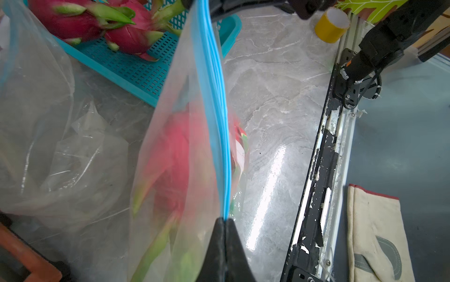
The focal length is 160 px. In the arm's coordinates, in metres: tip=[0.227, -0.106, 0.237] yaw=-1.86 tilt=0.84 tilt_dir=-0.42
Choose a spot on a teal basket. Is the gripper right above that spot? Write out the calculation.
Teal basket: pixel (139, 75)
Spot straight below the gripper: (208, 211)
Gap right in the picture: about -0.169 m
Gap up in the picture: about 0.276 m
Picture right, in the arm's axes = (cos(yaw), sin(yaw)) = (cos(-1.86), sin(-1.86)) = (-0.285, -0.958)
Picture up, in the arm's axes = (-sin(yaw), cos(yaw)) = (0.958, -0.285)
Move = gap right * picture right + gap up * picture up = -0.169 * (-0.285, -0.958) + 0.276 * (0.958, -0.285) = (0.313, 0.083) m
New position = tip + move = (0.227, -0.106) + (0.313, 0.083) = (0.540, -0.023) m
Length of the move = sqrt(0.313^2 + 0.083^2) = 0.324 m
Lined up (within 0.02 m)? 0.324 >= 0.02, so no
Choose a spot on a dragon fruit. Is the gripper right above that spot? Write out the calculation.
Dragon fruit: pixel (75, 21)
Spot straight below the gripper: (208, 211)
Gap right in the picture: about -0.236 m
Gap up in the picture: about 0.285 m
Picture right, in the arm's axes = (cos(yaw), sin(yaw)) = (cos(-1.86), sin(-1.86)) = (-0.285, -0.958)
Picture up, in the arm's axes = (-sin(yaw), cos(yaw)) = (0.958, -0.285)
Move = gap right * picture right + gap up * picture up = -0.236 * (-0.285, -0.958) + 0.285 * (0.958, -0.285) = (0.340, 0.145) m
New position = tip + move = (0.227, -0.106) + (0.340, 0.145) = (0.567, 0.039) m
Length of the move = sqrt(0.340^2 + 0.145^2) = 0.370 m
Lined up (within 0.02 m)? 0.370 >= 0.02, so no
